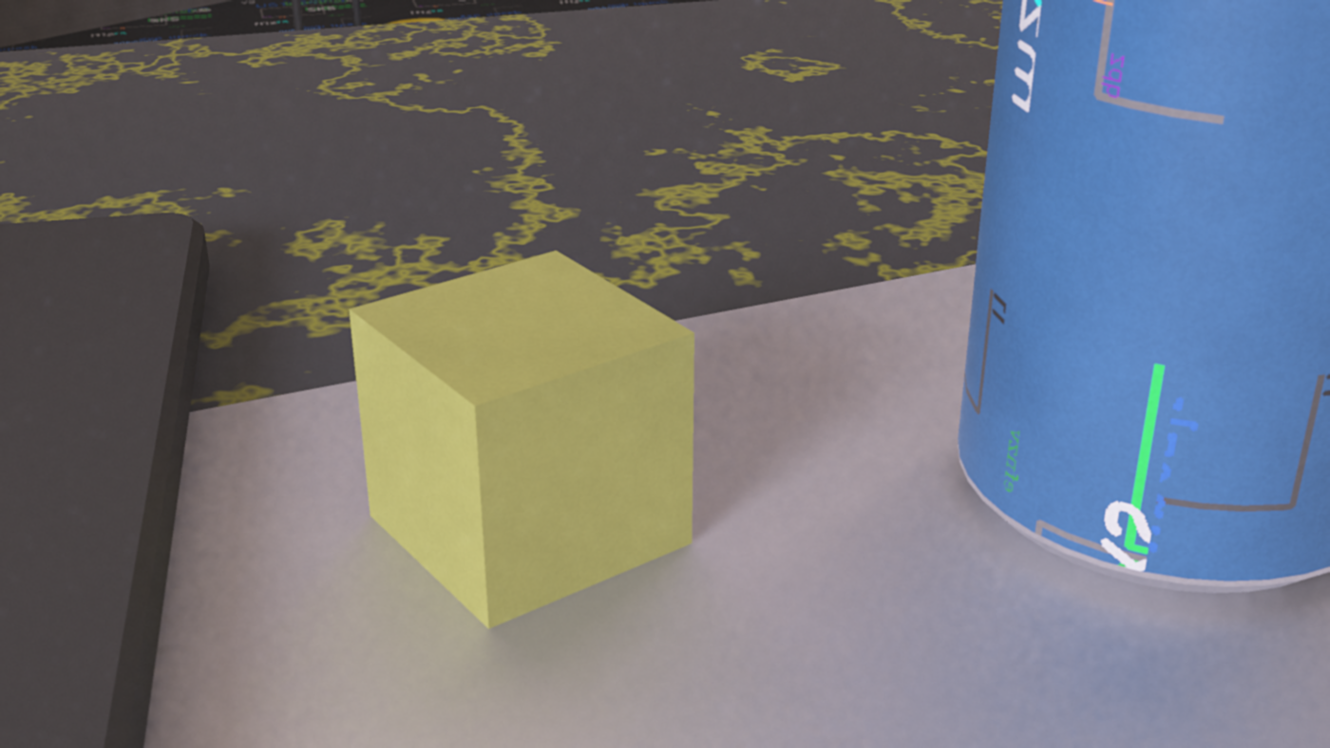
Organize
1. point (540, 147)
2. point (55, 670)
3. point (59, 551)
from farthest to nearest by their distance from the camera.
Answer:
point (540, 147)
point (59, 551)
point (55, 670)

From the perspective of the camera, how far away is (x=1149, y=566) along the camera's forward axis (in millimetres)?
224

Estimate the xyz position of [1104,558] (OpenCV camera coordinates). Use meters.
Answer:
(0.063, 0.026, 0.227)

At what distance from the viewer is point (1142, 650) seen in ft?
0.71

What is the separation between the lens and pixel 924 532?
9.56 inches

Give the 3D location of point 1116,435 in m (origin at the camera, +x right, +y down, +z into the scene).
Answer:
(0.062, 0.008, 0.218)

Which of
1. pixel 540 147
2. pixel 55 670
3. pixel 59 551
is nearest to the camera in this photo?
pixel 55 670

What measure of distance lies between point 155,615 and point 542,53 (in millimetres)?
283

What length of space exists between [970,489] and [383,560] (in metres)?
0.09

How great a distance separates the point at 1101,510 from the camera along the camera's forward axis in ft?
0.74

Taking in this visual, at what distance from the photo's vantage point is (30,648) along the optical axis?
198 millimetres

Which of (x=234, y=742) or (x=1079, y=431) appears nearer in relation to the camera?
(x=234, y=742)

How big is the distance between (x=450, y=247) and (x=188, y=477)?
0.326ft

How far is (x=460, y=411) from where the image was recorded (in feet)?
0.68

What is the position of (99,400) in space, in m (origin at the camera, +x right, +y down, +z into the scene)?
(-0.091, 0.004, 0.255)

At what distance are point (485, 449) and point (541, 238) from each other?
0.14 m

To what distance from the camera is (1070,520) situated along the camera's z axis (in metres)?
0.23

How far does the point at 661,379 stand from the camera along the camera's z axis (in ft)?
0.73

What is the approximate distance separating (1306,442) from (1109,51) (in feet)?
0.20

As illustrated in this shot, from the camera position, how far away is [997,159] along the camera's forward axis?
225 mm

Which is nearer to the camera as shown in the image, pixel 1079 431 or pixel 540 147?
pixel 1079 431

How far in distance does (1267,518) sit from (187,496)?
0.16 meters
